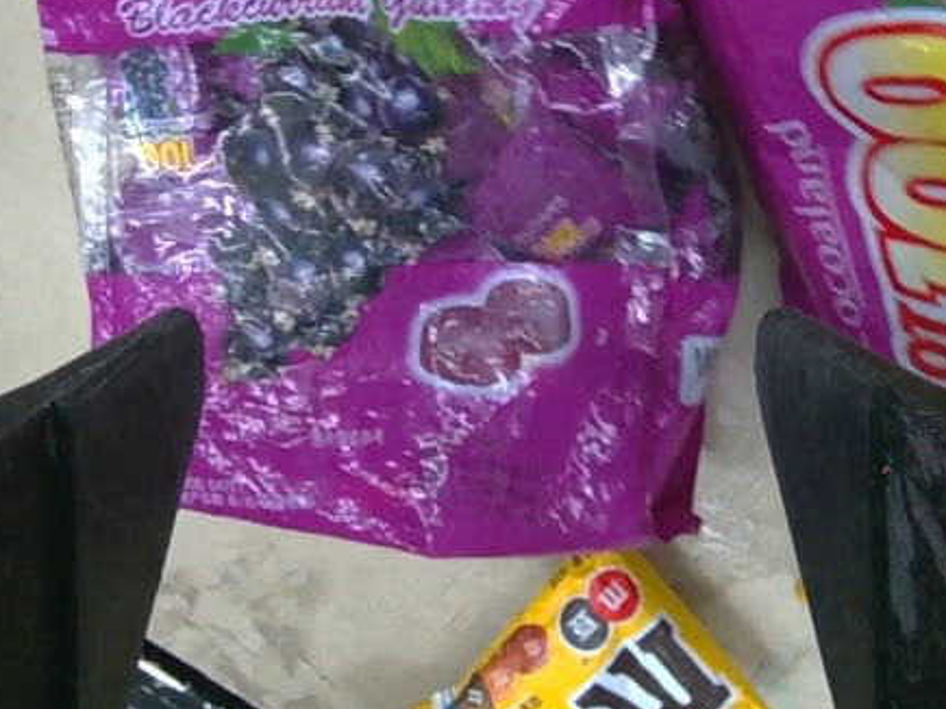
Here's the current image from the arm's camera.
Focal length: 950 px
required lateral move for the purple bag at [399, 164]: Left.
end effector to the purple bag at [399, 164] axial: 4.8 cm.
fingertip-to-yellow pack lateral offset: 3.1 cm to the right.
